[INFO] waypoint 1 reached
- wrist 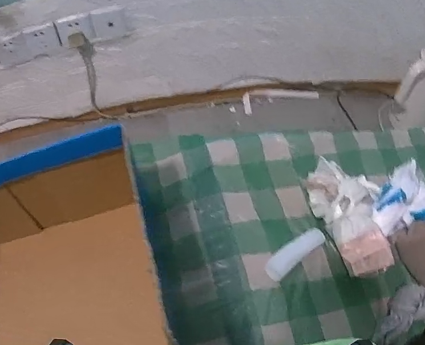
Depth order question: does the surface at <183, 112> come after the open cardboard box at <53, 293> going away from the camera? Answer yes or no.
Yes
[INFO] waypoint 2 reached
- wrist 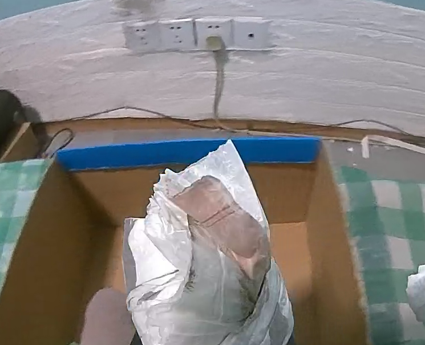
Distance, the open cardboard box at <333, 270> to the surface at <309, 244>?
About 8.7 cm
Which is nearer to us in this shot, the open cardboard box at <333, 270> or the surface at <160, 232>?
The surface at <160, 232>
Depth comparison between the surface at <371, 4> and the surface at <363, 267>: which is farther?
The surface at <371, 4>
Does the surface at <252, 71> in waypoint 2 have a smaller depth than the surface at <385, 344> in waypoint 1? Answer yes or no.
No
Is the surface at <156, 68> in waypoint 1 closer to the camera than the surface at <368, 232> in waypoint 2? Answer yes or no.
No
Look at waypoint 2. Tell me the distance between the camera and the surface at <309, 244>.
About 31.6 cm
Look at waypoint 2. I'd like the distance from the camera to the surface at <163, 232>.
About 8.7 cm
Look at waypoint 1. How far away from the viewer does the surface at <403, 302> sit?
About 27.8 cm
